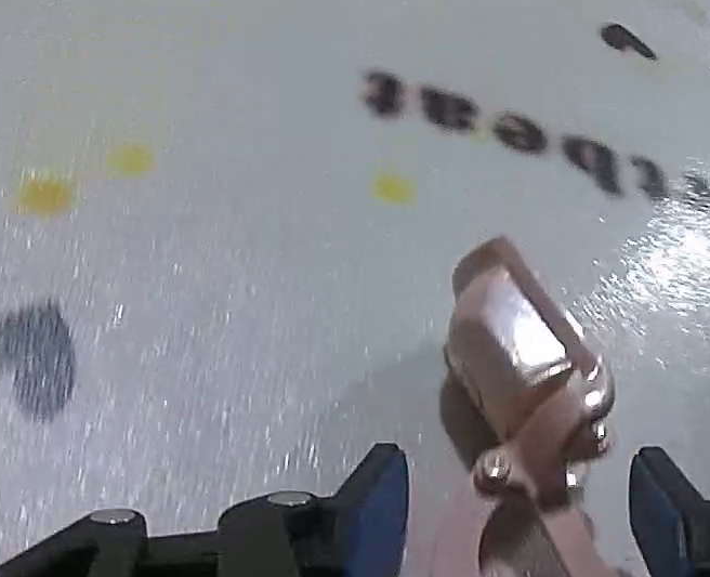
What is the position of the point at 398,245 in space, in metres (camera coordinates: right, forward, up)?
(0.012, 0.218, 0.012)

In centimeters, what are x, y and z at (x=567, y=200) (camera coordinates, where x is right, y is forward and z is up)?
(6.7, 25.1, 2.8)

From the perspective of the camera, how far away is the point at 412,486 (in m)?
0.172

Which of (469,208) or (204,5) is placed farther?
(204,5)

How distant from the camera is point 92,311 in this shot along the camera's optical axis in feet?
0.590

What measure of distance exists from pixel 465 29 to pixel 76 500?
0.231 meters

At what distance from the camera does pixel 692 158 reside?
0.951ft

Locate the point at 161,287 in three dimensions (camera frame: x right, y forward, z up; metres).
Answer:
(-0.046, 0.189, 0.000)

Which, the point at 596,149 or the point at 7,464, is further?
the point at 596,149

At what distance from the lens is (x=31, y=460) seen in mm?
153

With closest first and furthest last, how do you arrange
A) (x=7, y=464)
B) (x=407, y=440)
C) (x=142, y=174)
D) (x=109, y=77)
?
(x=7, y=464) → (x=407, y=440) → (x=142, y=174) → (x=109, y=77)

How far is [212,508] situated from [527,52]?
0.730ft

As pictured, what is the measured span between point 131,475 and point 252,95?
0.129 metres

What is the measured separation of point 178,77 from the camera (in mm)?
240

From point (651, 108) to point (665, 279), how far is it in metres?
0.101

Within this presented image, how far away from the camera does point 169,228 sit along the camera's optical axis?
0.202 meters

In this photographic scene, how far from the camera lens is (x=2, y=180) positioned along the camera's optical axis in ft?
0.646

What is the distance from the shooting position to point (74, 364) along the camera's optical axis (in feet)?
0.557

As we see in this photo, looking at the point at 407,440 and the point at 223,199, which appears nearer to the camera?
the point at 407,440

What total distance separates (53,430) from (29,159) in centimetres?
8.1

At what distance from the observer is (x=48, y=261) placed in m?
0.185

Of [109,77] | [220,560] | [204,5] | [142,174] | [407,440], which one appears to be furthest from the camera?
[204,5]

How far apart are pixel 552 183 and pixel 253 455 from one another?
13.9 centimetres
